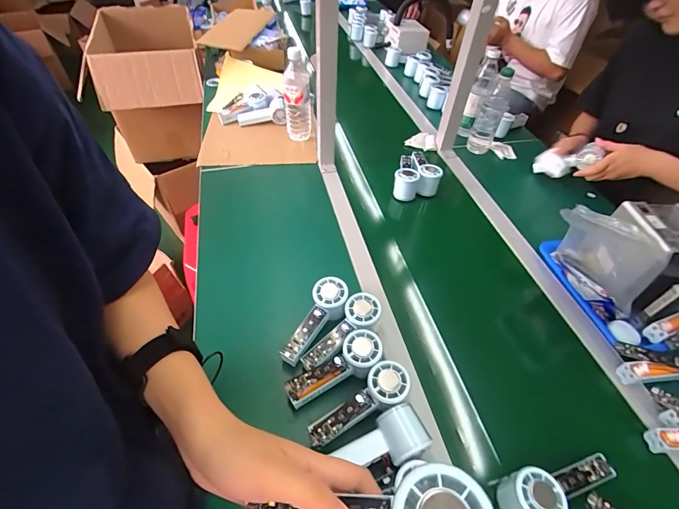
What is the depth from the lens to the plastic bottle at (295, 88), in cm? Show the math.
Edges: (293, 46), (300, 142)
Real size across the line of sight ≈ 24.3 cm
Apparent size = sqrt((300 - 293)^2 + (142 - 46)^2) = 96 px
Focal length ≈ 340 px
Distance from the camera = focal length * real size / apparent size = 340 * 24.3 / 96 = 86.1 cm
